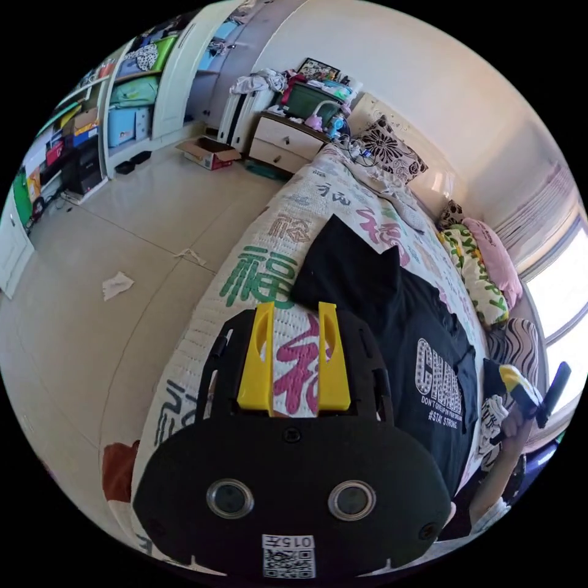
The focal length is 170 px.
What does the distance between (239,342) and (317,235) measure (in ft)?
0.936

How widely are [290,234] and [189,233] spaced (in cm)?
76.4

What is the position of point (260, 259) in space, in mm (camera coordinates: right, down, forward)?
(-53, -60, 251)

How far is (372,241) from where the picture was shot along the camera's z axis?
16.49 inches

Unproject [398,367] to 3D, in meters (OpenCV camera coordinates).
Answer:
(0.171, 0.112, 0.243)

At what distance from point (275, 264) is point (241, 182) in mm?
1299

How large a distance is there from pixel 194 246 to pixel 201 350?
78.6cm

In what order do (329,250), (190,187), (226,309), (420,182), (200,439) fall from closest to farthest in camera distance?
(200,439) → (226,309) → (329,250) → (190,187) → (420,182)

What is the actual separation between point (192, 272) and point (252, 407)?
31.39 inches

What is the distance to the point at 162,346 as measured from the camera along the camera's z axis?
518 millimetres

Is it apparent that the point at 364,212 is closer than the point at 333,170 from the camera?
Yes

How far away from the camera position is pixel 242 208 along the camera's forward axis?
1.006 meters

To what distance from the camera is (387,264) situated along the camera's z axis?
1.063 feet

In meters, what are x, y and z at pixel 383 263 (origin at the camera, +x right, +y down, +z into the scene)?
(0.184, -0.075, 0.328)

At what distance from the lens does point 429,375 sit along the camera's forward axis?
0.267 m

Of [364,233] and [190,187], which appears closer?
[364,233]

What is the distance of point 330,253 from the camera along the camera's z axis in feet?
0.980

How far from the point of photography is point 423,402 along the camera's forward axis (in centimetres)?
22.6

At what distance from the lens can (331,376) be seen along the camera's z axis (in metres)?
0.070

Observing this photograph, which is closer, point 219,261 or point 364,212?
point 364,212

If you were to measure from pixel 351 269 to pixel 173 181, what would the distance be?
4.594 ft

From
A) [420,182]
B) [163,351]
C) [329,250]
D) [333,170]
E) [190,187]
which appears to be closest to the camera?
[329,250]

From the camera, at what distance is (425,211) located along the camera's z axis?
57.27 inches
